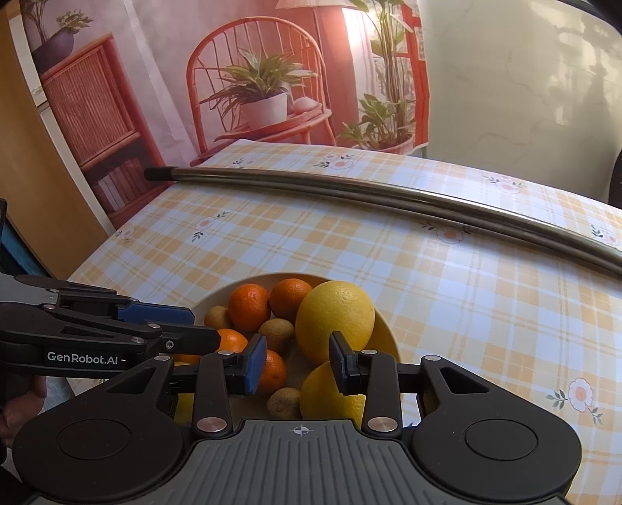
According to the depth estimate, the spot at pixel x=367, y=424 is 5.7 cm from the camera.
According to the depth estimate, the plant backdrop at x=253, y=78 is 65.6 cm from the camera.
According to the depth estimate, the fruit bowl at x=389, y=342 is 19.5 cm from the camera.
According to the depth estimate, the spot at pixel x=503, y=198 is 31.5 cm from the camera.
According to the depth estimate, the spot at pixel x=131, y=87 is 51.4 cm from the camera.
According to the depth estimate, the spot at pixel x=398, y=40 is 74.7 cm from the camera.
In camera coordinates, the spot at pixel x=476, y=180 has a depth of 35.5 cm.
